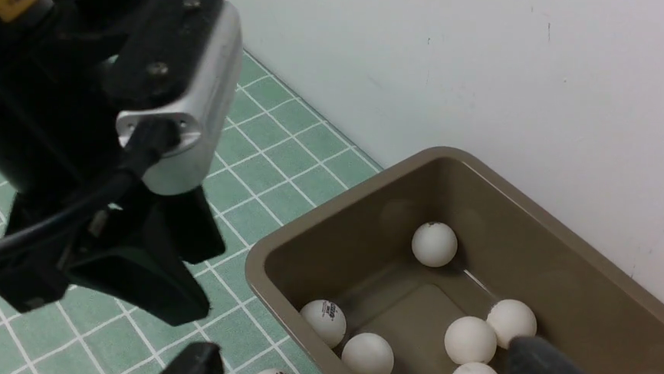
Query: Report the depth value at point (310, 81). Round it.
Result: About 77 centimetres from the camera.
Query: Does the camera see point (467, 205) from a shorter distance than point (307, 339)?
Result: no
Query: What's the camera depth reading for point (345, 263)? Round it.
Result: The depth is 60 centimetres.
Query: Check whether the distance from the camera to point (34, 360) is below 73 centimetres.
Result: yes
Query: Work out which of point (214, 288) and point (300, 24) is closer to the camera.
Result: That's point (214, 288).
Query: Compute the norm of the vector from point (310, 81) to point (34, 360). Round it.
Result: They're about 40 centimetres apart.
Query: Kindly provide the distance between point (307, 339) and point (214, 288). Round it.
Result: Somewhere around 16 centimetres.
